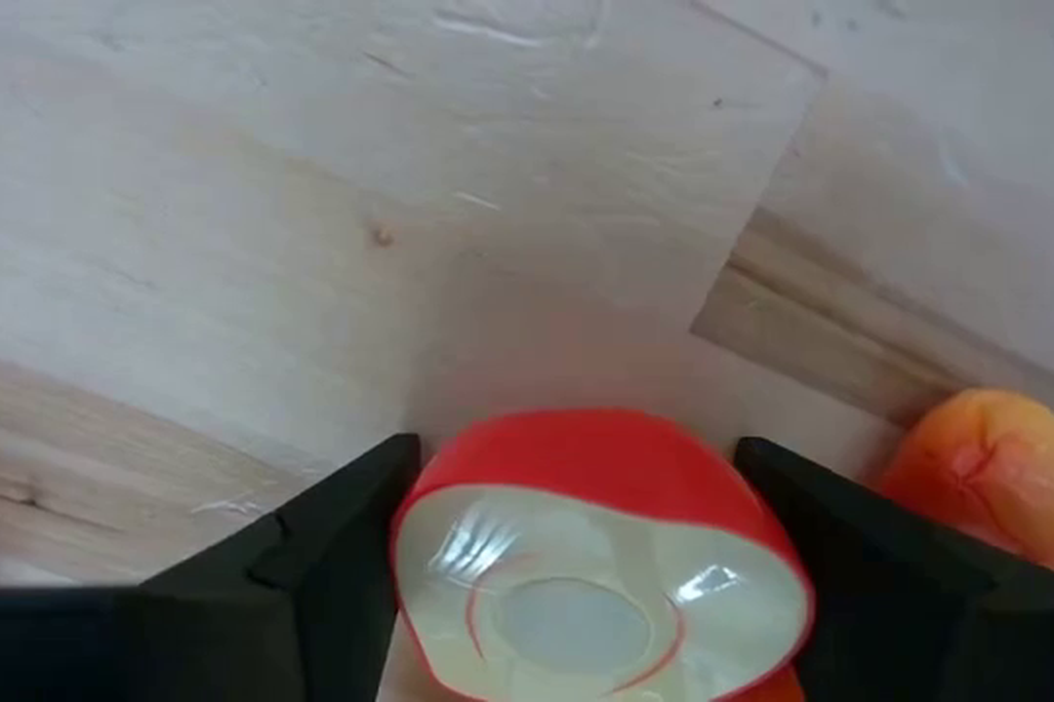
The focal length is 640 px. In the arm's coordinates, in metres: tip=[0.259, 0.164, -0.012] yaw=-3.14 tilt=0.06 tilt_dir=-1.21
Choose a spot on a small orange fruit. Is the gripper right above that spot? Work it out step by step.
Small orange fruit: at (998, 470)
Spot straight below the gripper: (584, 462)
Offset right in the picture ≈ 0.057 m
Offset up in the picture ≈ 0.008 m
Picture right, in the arm's axes = (cos(yaw), sin(yaw)) = (cos(-3.14), sin(-3.14)) = (-1.000, -0.002)
Picture up, in the arm's axes = (-sin(yaw), cos(yaw)) = (0.002, -1.000)
Move = offset right × picture right + offset up × picture up = 0.057 × (-1.000, -0.002) + 0.008 × (0.002, -1.000) = (-0.057, -0.008) m
Goal = tip + move = (0.259, 0.164) + (-0.057, -0.008) = (0.202, 0.156) m
Length of the move = √((-0.057)² + (-0.008)²) = 0.058 m
Lined up (within 0.02 m)? 0.058 ≥ 0.02, so no
